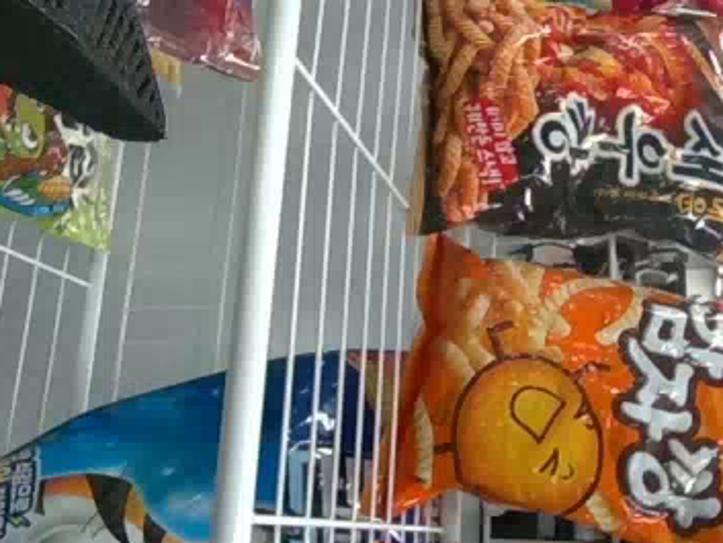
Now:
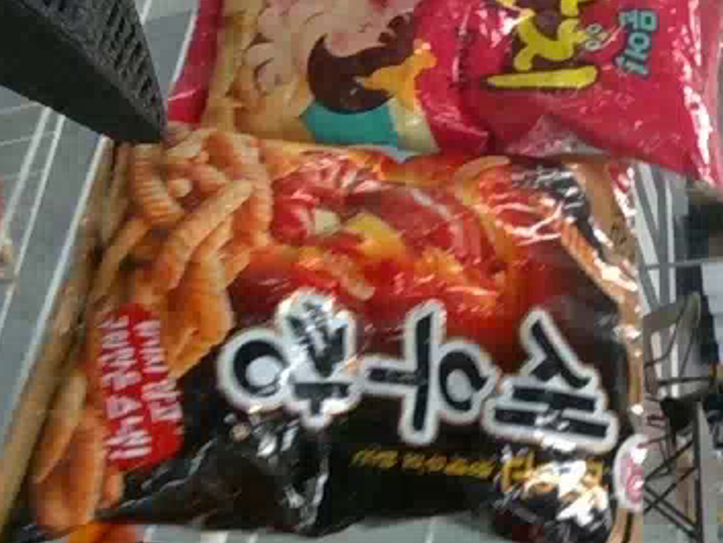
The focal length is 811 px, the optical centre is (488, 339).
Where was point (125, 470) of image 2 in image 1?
[489, 190]
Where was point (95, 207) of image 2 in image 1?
[422, 36]
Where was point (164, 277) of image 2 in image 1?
[497, 81]
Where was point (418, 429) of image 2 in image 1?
[629, 177]
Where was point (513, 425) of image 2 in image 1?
[682, 175]
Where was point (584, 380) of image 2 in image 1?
[718, 152]
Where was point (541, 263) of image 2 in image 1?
[694, 83]
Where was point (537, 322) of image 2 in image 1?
[694, 118]
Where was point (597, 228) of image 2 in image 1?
[716, 64]
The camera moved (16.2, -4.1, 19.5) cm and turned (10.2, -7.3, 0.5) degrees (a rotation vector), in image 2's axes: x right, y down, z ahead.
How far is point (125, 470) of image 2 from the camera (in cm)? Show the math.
Match in image 1: (489, 190)
Lens distortion: small
Without the rotation = (489, 190) rotated by (-10.2, 7.3, -0.5) degrees = (592, 335)
Shift in x = 592 − 125 = 467 px
Pixels from centre = 592 − 488 = 104 px
Depth = (focal length × move right − pixels from centre × move ahead) ÷ shift = (811 × 16.2 − 104 × 19.5) ÷ 467 = (13138.2 − 2028) ÷ 467 = 11110.2 ÷ 467 = 23.8 cm
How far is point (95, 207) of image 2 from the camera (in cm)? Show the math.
Match in image 1: (422, 36)
Lens distortion: small
Without the rotation = (422, 36) rotated by (-10.2, 7.3, -0.5) degrees = (525, 193)
Shift in x = 525 − 95 = 430 px
Pixels from centre = 525 − 488 = 37 px
Depth = (focal length × move right − pixels from centre × move ahead) ÷ shift = (811 × 16.2 − 37 × 19.5) ÷ 430 = (13138.2 − 721.5) ÷ 430 = 12416.7 ÷ 430 = 28.9 cm
